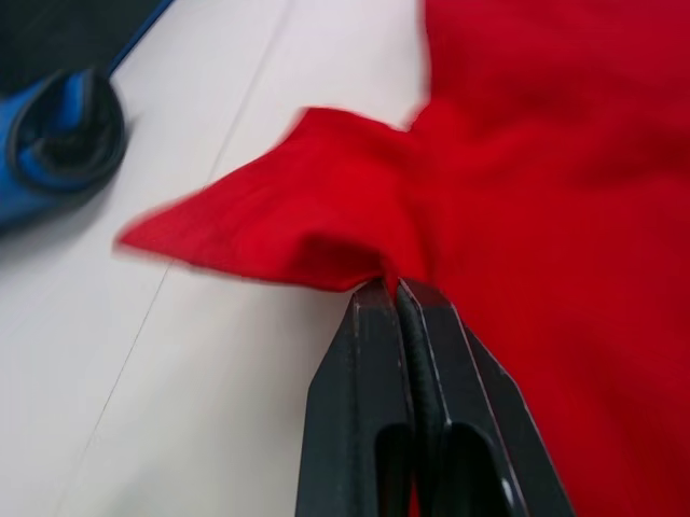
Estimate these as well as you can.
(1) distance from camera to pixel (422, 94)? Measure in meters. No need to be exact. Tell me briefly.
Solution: Roughly 0.20 m from the viewpoint.
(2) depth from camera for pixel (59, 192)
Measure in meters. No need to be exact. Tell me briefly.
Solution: It's roughly 0.26 m from the lens.
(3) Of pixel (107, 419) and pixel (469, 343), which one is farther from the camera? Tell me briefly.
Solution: Pixel (107, 419), by depth.
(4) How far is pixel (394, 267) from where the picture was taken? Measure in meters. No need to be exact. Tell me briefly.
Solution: It's roughly 0.10 m from the lens.
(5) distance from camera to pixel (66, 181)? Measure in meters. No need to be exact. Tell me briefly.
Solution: About 0.26 m from the camera.
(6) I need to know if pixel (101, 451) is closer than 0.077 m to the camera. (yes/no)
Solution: No
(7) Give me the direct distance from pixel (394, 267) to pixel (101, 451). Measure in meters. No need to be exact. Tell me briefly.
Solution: Estimated: 0.16 m.
